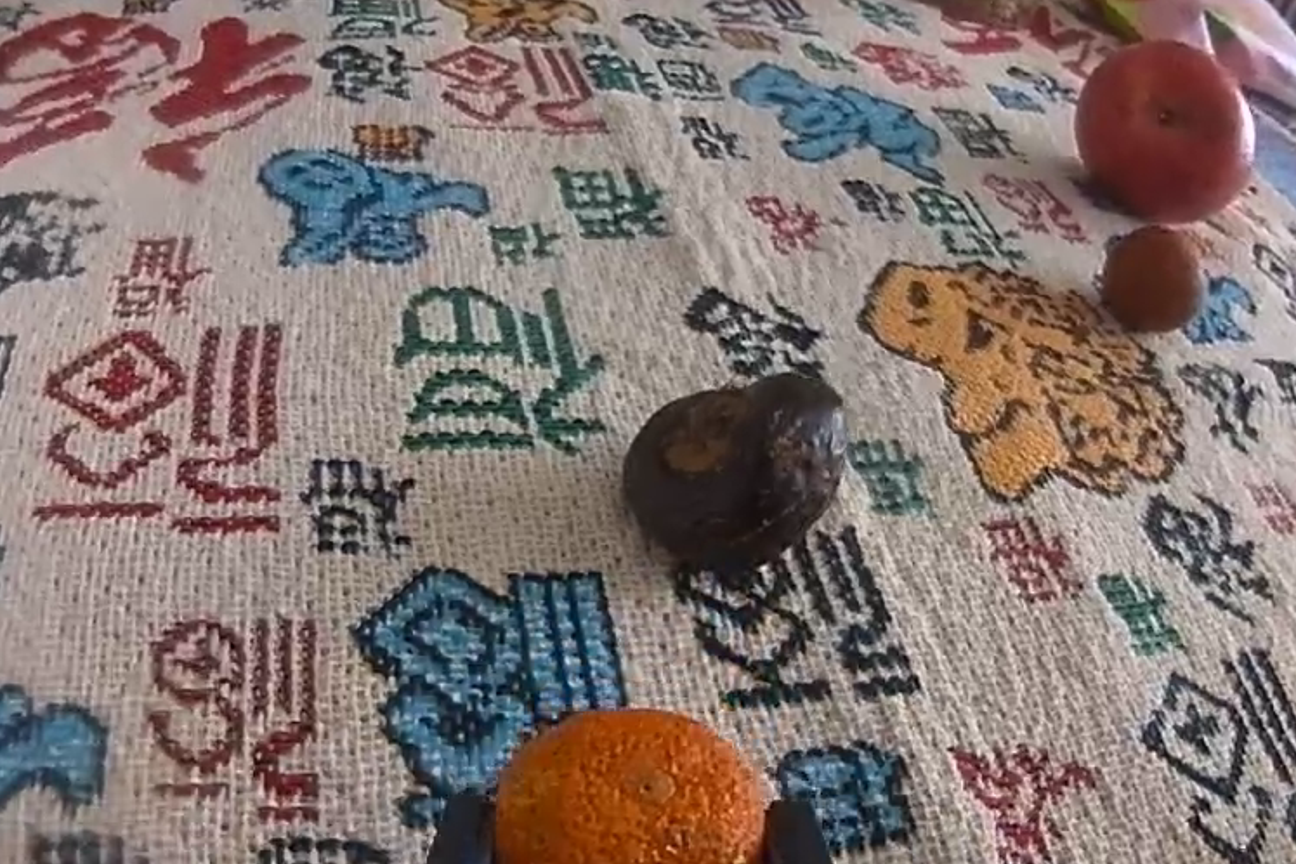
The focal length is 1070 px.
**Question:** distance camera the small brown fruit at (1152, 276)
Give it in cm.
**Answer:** 27.7 cm.

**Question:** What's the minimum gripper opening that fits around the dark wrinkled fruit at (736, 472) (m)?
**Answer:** Approximately 0.042 m.

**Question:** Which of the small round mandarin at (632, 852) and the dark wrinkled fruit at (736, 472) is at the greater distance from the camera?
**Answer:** It would be the dark wrinkled fruit.

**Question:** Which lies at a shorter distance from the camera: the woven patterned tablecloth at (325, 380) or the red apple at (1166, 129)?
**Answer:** It looks like the woven patterned tablecloth is nearer.

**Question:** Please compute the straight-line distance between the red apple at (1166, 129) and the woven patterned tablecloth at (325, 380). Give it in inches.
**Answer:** They're about 11.3 in apart.

